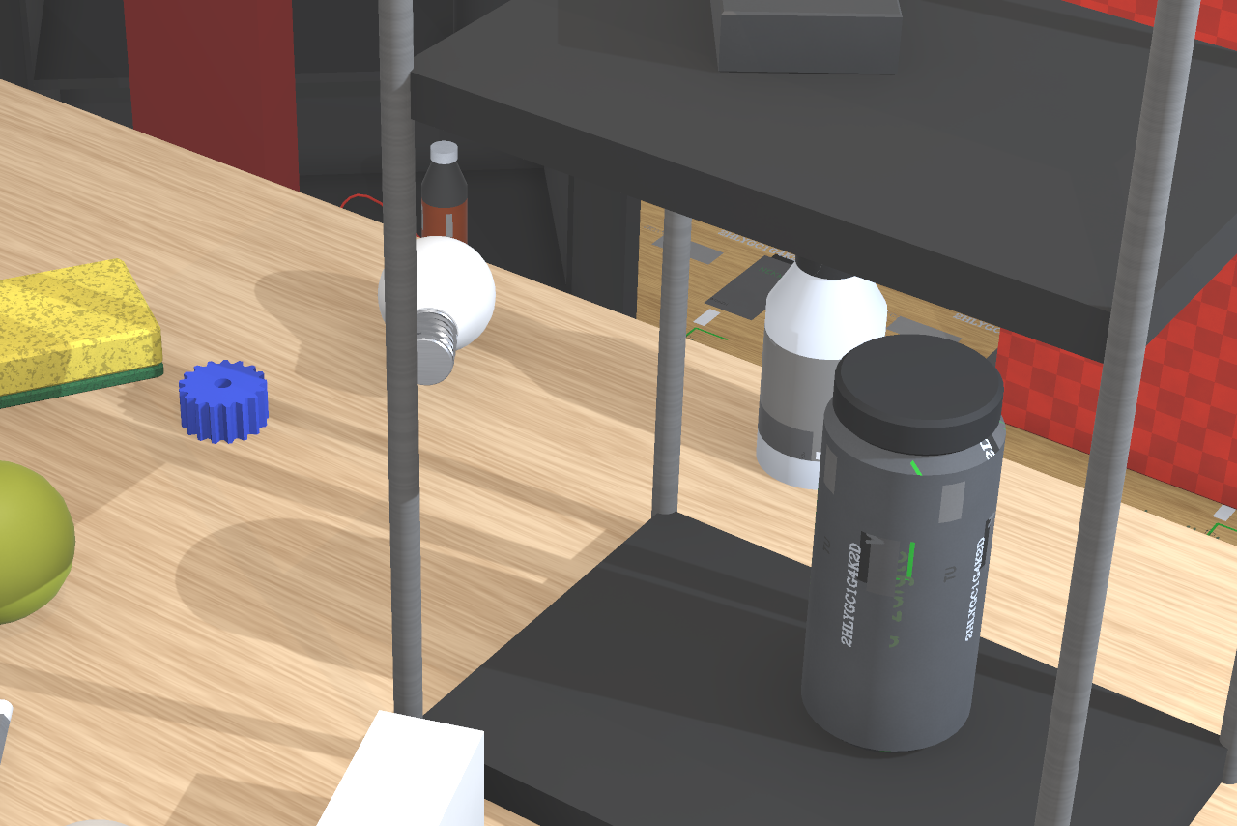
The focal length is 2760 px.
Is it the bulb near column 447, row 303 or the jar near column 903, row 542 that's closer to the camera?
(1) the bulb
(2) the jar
2
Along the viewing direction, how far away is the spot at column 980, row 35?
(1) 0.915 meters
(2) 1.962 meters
1
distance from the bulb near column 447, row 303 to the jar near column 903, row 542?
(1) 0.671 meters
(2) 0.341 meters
2
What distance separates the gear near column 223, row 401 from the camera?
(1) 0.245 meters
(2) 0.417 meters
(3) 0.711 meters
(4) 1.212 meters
4
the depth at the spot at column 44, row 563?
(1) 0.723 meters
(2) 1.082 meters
2
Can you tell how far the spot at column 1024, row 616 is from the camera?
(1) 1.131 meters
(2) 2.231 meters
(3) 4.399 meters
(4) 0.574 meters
1
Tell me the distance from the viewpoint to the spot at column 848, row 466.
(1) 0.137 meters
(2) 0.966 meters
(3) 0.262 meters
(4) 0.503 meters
2
